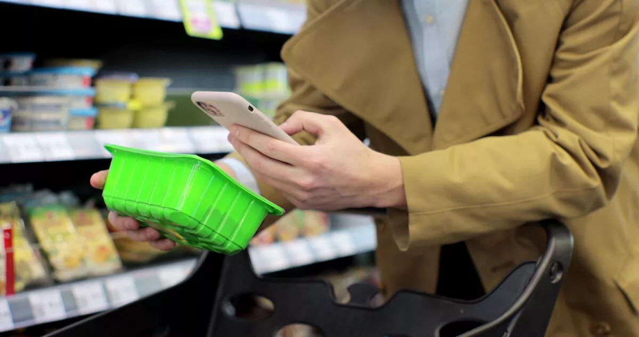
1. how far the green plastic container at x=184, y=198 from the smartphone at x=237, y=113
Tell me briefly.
About 119mm apart.
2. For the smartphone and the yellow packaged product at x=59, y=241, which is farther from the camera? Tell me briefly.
The yellow packaged product, I'd say.
